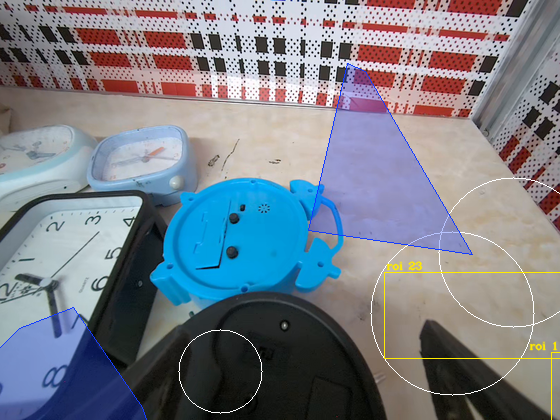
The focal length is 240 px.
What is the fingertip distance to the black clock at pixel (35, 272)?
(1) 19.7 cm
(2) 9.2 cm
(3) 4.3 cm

1

